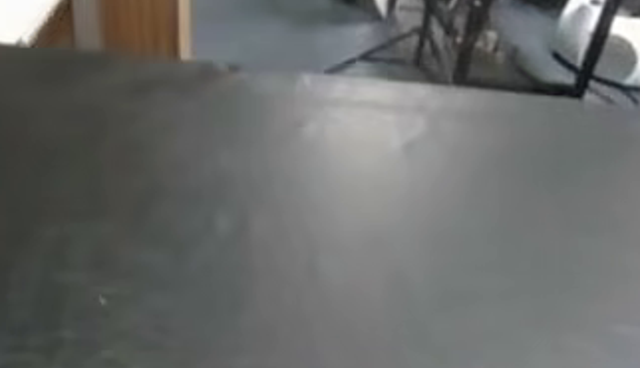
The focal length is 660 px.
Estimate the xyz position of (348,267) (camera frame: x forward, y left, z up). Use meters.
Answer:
(0.377, -0.017, -0.049)

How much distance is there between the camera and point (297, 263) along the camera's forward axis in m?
0.374

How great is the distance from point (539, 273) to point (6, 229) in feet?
1.027

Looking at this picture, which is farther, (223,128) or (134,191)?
(223,128)

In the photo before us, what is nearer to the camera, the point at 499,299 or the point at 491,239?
the point at 499,299

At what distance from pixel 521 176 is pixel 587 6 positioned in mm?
2696

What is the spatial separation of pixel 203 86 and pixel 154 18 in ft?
1.786

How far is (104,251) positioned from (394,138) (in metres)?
0.245

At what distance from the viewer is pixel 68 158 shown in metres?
0.430

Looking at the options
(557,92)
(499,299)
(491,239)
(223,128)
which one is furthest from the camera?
(557,92)

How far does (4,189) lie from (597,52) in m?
2.364

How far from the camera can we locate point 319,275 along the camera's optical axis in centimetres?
36.7

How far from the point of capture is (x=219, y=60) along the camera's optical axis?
2536 mm

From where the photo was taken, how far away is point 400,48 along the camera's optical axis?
9.214ft

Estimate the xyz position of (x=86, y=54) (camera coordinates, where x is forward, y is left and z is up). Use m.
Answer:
(0.560, 0.197, 0.108)

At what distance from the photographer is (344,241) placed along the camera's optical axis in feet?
1.301

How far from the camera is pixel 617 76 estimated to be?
108.53 inches

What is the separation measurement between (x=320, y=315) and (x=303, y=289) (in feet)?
0.069

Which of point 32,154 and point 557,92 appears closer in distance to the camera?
point 32,154

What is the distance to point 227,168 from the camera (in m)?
0.447

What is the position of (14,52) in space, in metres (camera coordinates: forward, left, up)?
(0.546, 0.251, 0.107)

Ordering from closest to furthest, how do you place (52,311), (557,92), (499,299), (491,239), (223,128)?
(52,311)
(499,299)
(491,239)
(223,128)
(557,92)

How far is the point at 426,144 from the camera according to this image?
510mm
